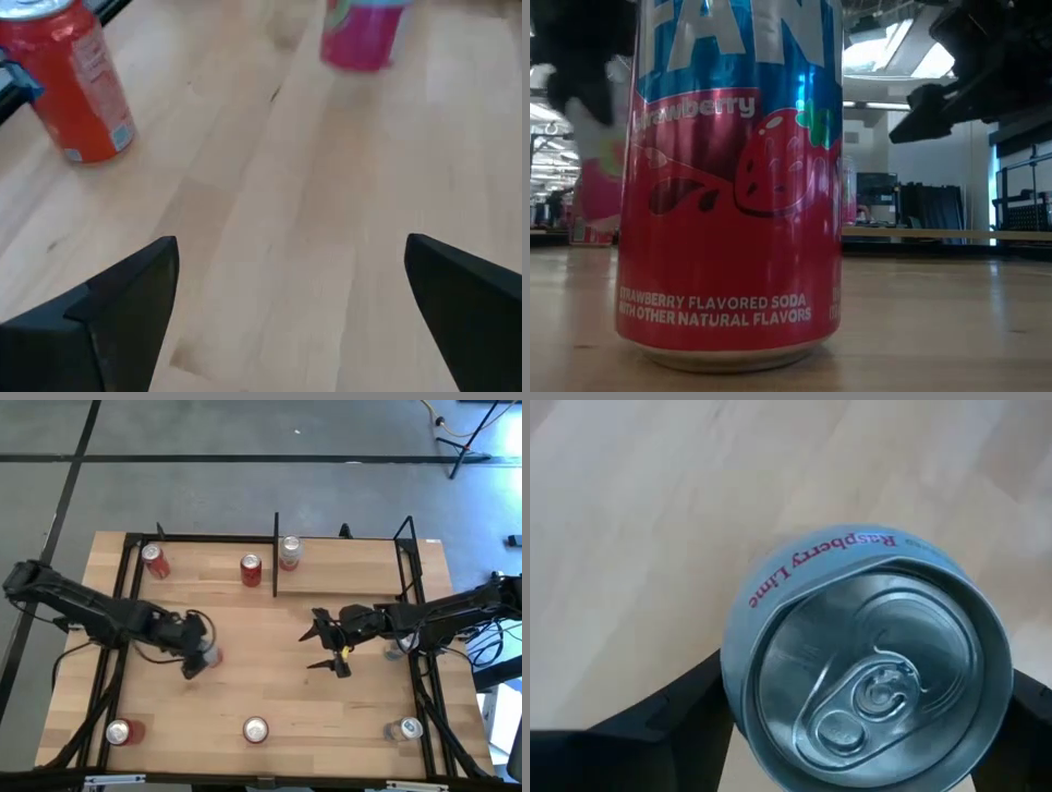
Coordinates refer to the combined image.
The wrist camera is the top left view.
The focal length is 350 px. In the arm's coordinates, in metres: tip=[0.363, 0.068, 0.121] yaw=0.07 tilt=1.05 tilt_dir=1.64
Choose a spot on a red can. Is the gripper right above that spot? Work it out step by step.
Red can: at (65, 89)
Spot straight below the gripper: (270, 363)
Offset right in the image ≈ -0.131 m
Offset up in the image ≈ 0.142 m
Image right, in the arm's axes = (cos(yaw), sin(yaw)) = (cos(0.07), sin(0.07)) = (0.998, 0.070)
Image up, in the arm's axes = (-sin(yaw), cos(yaw)) = (-0.070, 0.998)
Move = offset right * image right + offset up * image up = -0.131 * (0.998, 0.070) + 0.142 * (-0.070, 0.998) = (-0.141, 0.133) m
New position = tip + move = (0.363, 0.068) + (-0.141, 0.133) = (0.222, 0.201) m
Distance to move = sqrt((-0.141)^2 + 0.133^2) = 0.194 m
Lined up (within 0.02 m)? 0.194 >= 0.02, so no
